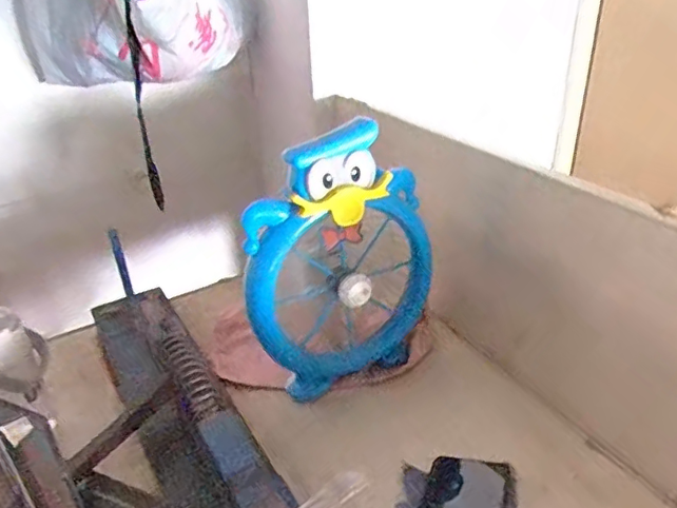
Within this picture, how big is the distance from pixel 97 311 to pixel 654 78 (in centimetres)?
154.0

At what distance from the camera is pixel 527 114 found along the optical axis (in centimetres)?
155.0

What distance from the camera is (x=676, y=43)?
1.583 meters

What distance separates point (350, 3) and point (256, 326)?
0.580 meters

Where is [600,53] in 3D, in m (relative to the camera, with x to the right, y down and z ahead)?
(0.697, -0.534, 1.581)

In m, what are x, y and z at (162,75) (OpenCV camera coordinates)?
(-0.271, -0.276, 0.917)

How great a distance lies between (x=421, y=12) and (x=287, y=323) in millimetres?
751

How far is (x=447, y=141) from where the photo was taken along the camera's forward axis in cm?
71.8

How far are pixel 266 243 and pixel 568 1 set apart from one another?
1.182 metres

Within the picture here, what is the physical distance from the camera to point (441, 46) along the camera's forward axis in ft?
4.090

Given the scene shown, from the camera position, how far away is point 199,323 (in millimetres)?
903

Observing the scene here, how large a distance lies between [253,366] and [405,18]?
719 mm

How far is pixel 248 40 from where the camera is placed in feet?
3.402

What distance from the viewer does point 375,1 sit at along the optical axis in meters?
1.026

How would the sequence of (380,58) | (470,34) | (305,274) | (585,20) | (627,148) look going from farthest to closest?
(627,148) → (585,20) → (470,34) → (380,58) → (305,274)

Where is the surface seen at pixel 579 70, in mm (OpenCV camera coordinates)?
(638, -487, 1573)

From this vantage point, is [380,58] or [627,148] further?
[627,148]

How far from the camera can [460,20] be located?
126.7cm

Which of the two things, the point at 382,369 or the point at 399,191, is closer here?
the point at 399,191

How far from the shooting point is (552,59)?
1.500 metres

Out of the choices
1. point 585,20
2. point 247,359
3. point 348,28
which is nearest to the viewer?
point 247,359

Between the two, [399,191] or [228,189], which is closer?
[399,191]

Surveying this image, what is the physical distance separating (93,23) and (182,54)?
0.454 ft
